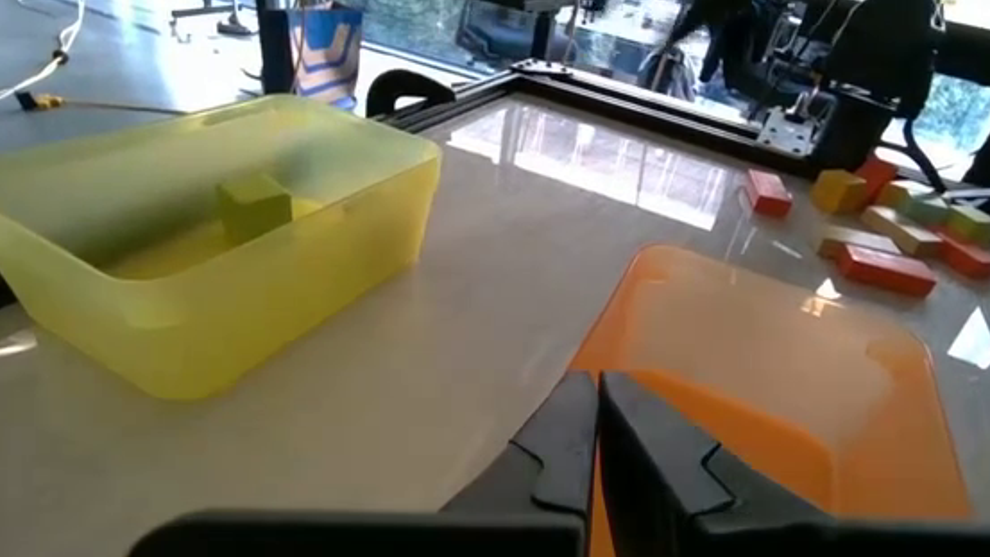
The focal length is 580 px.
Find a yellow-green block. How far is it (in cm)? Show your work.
Position in the image: (255, 201)
Edges: (220, 217), (290, 194)
Apparent size = sqrt((290 - 220)**2 + (217 - 194)**2) = 74 px
Real size ~ 4.1 cm
Depth = focal length * real size / apparent size = 580 * 4.1 / 74 = 32.1 cm
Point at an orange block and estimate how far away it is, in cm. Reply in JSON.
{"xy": [887, 271], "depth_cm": 41.4}
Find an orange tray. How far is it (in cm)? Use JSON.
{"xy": [795, 373], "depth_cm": 27.4}
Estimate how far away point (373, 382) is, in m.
0.266
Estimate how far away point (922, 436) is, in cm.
21.0
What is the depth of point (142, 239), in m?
0.305
